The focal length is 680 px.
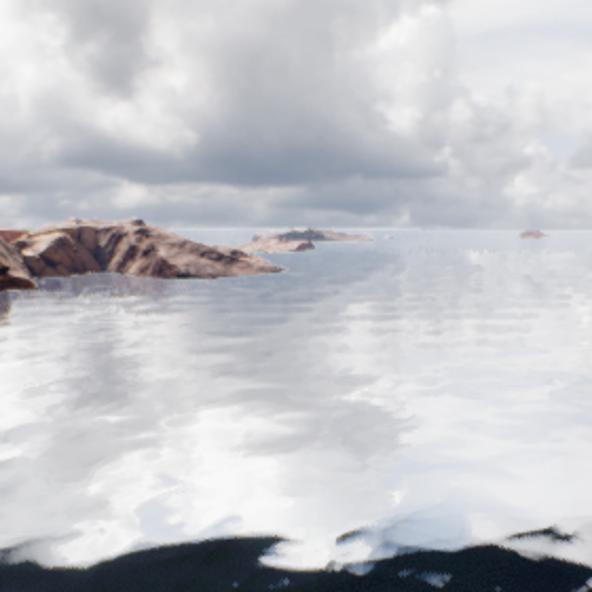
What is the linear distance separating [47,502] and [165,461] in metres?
6.43

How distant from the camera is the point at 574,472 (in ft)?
103

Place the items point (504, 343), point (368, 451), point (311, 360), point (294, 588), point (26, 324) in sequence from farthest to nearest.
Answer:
point (26, 324) > point (504, 343) > point (311, 360) > point (368, 451) > point (294, 588)

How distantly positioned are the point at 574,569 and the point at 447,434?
621 inches

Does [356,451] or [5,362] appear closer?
[356,451]

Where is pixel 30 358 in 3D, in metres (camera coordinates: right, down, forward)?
(-22.98, 5.89, 61.57)

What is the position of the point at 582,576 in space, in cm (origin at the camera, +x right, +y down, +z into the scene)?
(1018, 983, 2180)

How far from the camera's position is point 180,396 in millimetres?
47855

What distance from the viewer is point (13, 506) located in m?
29.7

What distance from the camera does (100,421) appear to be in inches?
1657

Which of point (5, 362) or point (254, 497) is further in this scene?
point (5, 362)

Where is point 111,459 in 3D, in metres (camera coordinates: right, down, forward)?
(-9.56, 8.66, 35.25)

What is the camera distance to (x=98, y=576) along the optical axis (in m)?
23.2

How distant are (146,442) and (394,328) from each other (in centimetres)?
4213

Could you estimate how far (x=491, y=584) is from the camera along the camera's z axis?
21.5m

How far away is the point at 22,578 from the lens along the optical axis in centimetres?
2331

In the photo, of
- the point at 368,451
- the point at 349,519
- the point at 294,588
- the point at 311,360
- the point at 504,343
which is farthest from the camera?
the point at 504,343

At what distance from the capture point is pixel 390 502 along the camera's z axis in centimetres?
2871

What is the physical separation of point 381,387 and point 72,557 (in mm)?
28595

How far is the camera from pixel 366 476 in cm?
3182

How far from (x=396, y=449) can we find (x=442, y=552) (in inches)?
462

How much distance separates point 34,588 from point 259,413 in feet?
71.5

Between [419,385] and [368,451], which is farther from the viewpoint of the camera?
[419,385]
